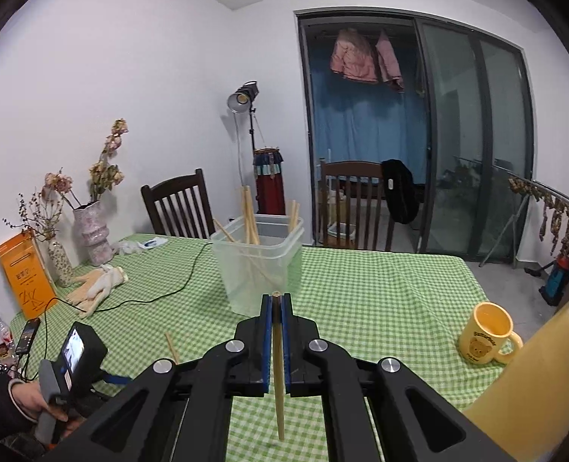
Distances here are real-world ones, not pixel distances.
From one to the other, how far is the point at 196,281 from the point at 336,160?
2853 mm

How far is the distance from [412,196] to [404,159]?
214.0cm

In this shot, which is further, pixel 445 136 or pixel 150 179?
pixel 445 136

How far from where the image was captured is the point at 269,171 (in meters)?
1.752

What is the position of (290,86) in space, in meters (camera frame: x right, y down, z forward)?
(0.057, -1.200, 1.664)

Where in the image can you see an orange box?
(25,278)

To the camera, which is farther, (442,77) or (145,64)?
(442,77)

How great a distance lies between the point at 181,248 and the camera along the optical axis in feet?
2.566

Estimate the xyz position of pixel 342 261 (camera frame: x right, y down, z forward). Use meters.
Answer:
(0.161, 0.084, 0.629)

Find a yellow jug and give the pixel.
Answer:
[531,384]

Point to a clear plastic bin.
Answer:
(258, 267)

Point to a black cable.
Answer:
(154,299)

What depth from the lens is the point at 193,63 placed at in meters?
1.203

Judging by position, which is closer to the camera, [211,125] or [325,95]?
[211,125]

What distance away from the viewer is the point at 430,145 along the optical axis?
1.590 m

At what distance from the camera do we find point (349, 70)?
1.968m

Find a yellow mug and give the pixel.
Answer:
(487,338)

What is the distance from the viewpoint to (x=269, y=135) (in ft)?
5.947

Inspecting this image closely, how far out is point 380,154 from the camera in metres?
2.821

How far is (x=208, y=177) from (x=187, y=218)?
1.807 ft

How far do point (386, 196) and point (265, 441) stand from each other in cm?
107.6

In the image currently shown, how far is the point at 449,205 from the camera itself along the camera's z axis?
1767 millimetres
